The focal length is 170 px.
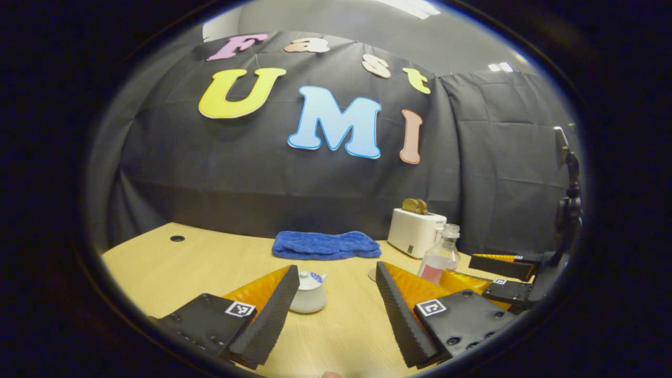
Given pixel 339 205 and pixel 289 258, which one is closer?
pixel 289 258

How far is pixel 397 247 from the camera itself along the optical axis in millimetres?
619

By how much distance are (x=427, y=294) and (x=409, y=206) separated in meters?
0.580

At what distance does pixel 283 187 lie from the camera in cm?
60.5

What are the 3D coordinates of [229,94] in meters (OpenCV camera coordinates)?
(-0.459, -0.486, 0.494)

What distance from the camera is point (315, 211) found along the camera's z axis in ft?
2.121

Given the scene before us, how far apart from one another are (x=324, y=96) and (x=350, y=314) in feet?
2.742

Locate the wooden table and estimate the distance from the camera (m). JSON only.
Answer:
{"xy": [210, 262], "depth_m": 0.320}

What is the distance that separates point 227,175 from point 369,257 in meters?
0.623

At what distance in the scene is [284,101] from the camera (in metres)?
0.579

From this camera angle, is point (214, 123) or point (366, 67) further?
point (366, 67)

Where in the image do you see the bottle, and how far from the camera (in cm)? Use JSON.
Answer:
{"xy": [442, 257], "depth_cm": 20.8}

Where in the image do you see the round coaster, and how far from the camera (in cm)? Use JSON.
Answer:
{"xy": [371, 274], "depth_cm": 40.9}

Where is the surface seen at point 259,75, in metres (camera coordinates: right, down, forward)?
(-0.349, -0.611, 0.527)

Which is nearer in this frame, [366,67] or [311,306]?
[311,306]

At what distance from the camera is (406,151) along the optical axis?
0.744 m

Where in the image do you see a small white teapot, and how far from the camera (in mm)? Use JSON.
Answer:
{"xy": [311, 298], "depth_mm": 234}

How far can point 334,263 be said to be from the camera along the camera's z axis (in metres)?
0.478

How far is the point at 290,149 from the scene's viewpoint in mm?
601

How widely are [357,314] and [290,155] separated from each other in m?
0.600

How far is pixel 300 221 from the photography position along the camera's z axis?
635 millimetres
